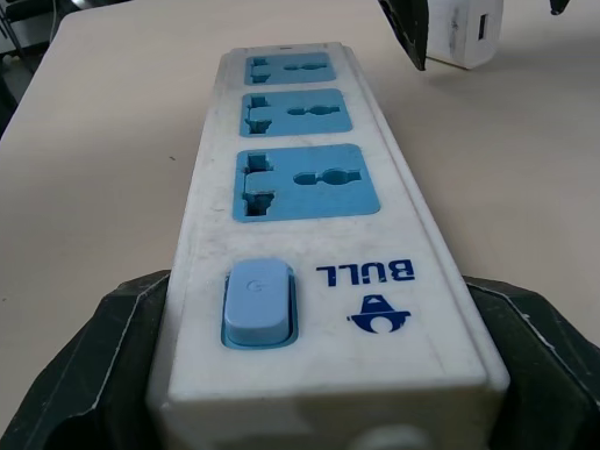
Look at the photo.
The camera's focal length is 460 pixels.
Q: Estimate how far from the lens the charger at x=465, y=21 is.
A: The z-distance from the camera to the charger at x=465, y=21 is 8.9 inches.
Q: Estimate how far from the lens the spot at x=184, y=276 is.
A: The z-distance from the camera to the spot at x=184, y=276 is 3.2 inches.
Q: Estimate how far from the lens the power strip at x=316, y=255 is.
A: The z-distance from the camera to the power strip at x=316, y=255 is 3.3 inches.
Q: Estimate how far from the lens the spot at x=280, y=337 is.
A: The z-distance from the camera to the spot at x=280, y=337 is 2.7 inches.
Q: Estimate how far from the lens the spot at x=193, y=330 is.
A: The z-distance from the camera to the spot at x=193, y=330 is 2.8 inches.
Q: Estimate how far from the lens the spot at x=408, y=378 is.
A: The z-distance from the camera to the spot at x=408, y=378 is 2.5 inches.
